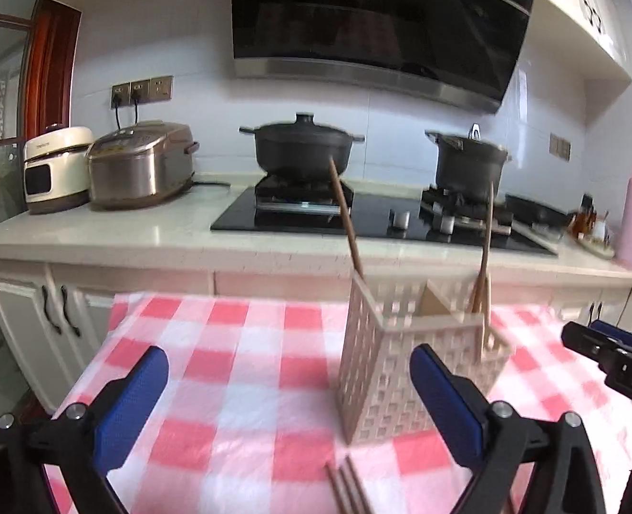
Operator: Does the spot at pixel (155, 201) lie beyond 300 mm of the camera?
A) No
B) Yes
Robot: B
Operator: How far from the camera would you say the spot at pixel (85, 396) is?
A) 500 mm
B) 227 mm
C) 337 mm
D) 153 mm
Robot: B
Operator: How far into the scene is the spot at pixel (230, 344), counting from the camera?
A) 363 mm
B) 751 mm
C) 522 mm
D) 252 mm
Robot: A
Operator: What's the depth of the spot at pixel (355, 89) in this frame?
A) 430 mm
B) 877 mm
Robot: B
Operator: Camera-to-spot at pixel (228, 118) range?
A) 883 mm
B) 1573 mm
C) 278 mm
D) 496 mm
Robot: A
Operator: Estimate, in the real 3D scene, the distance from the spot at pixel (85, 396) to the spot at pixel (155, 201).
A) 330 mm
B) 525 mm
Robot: B
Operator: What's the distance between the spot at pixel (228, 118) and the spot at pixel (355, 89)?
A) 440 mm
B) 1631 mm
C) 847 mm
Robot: A
